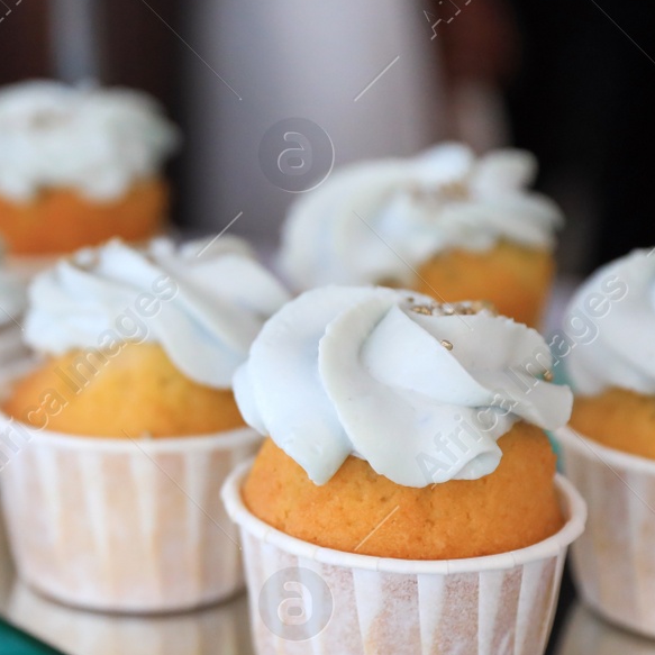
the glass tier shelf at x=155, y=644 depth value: 21.1 inches
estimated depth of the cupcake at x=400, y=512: 18.7 inches
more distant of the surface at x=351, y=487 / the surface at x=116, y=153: the surface at x=116, y=153
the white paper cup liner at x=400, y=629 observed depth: 18.8 inches
